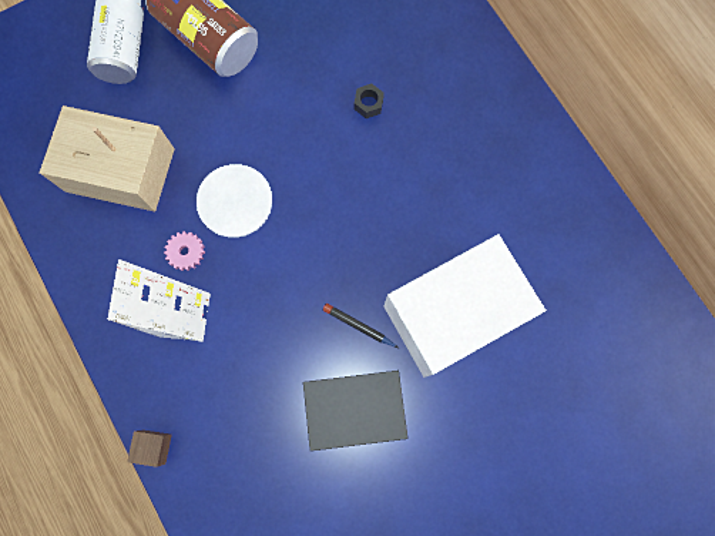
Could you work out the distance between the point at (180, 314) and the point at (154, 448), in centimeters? approximately 14 cm
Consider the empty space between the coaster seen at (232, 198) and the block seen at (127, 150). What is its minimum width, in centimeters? approximately 4 cm
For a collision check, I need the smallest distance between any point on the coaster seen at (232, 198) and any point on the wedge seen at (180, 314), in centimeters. approximately 7 cm
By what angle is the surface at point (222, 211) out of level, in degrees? approximately 0°
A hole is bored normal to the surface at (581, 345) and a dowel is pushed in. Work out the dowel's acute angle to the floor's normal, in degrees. approximately 0°
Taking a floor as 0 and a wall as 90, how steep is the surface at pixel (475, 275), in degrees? approximately 0°
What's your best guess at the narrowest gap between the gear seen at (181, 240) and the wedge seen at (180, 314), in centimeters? approximately 2 cm
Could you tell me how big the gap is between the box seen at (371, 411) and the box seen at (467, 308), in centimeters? approximately 2 cm
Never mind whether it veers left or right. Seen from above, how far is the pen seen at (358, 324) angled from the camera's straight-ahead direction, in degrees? approximately 64°
